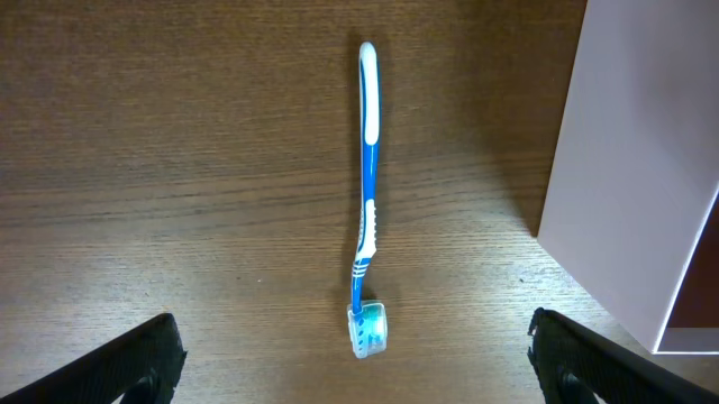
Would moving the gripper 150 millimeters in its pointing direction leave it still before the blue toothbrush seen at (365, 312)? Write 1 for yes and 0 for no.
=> 0
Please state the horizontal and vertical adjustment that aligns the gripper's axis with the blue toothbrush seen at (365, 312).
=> 4 millimeters right, 93 millimeters down
